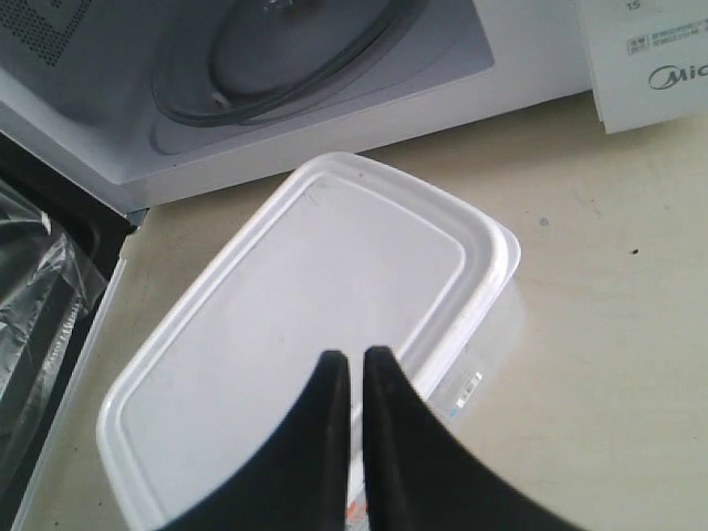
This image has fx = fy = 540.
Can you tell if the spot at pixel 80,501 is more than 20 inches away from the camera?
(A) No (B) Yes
A
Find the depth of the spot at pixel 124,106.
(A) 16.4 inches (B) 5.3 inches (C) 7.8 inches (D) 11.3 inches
A
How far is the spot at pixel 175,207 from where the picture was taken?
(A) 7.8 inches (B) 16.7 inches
B
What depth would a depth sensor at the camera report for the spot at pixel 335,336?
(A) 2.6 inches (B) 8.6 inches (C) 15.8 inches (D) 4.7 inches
B
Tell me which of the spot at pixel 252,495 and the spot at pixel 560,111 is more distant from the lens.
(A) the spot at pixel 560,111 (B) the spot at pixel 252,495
A
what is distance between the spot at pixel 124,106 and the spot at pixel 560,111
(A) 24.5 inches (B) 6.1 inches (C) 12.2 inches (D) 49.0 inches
C
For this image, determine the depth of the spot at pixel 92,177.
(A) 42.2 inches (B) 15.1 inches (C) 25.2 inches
B
